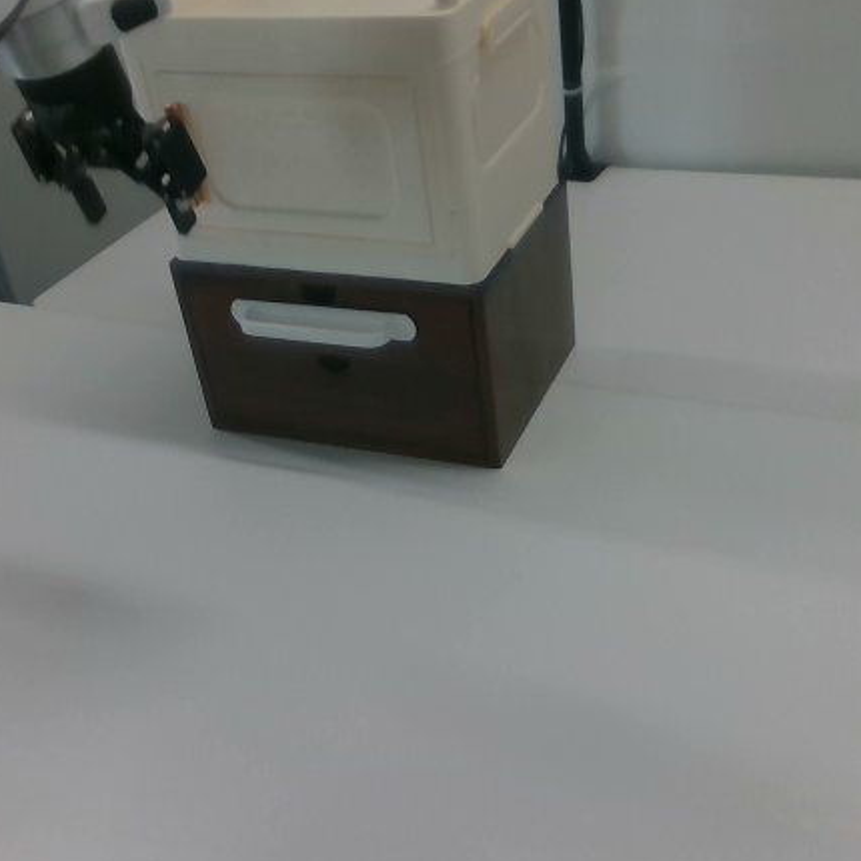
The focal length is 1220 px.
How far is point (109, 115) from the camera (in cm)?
89.2
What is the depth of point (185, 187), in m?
0.934
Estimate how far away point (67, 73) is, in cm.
87.6
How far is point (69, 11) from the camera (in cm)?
82.4
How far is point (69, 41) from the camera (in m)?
0.835
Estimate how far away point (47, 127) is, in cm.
89.6
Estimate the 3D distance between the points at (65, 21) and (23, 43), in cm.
3.2
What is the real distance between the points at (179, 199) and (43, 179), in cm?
12.1
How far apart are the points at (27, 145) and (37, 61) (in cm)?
13.4
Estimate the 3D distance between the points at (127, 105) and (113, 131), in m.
0.023
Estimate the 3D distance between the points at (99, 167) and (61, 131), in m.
0.063
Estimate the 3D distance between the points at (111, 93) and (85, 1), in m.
0.074
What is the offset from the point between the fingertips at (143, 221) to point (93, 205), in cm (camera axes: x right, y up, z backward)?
-4.2, 1.4, -0.4
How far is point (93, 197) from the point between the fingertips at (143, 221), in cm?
4.7
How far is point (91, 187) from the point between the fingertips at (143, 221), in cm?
5.1
